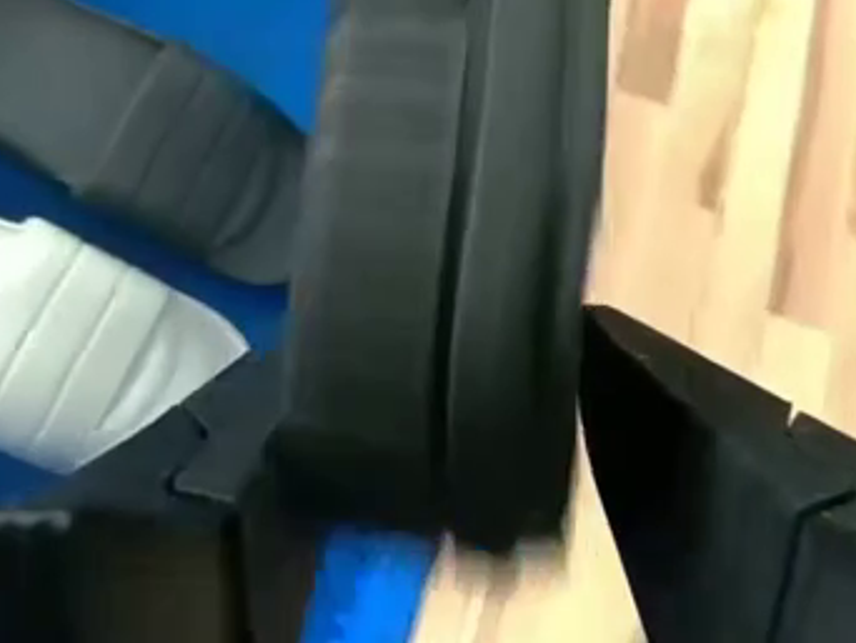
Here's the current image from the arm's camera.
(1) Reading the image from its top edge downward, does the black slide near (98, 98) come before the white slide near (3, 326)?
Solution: yes
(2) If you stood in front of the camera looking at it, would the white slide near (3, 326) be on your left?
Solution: no
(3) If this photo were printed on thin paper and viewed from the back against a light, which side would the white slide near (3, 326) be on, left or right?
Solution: right
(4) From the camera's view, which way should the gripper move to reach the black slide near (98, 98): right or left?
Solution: left
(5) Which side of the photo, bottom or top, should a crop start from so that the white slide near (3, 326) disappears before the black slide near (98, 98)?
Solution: bottom
